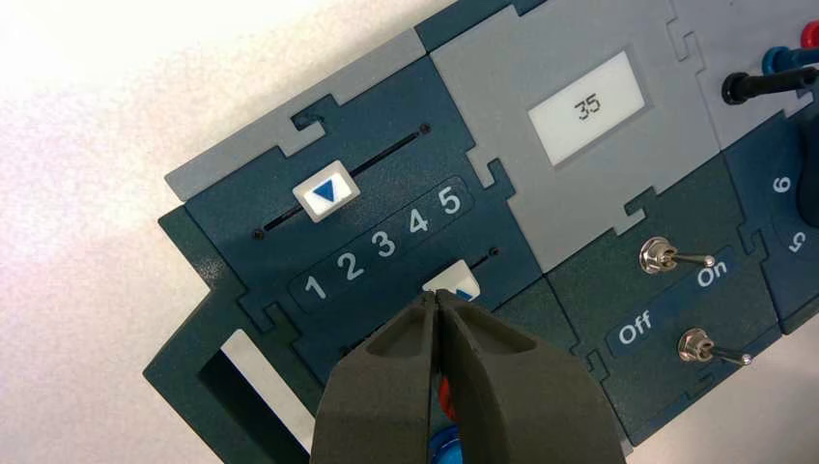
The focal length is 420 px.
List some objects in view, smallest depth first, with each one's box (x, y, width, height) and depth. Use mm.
- small display screen: [529, 51, 117, 114]; 171 mm
- metal toggle switch: [638, 237, 78, 38]; 185 mm
- metal toggle switch: [677, 328, 75, 38]; 197 mm

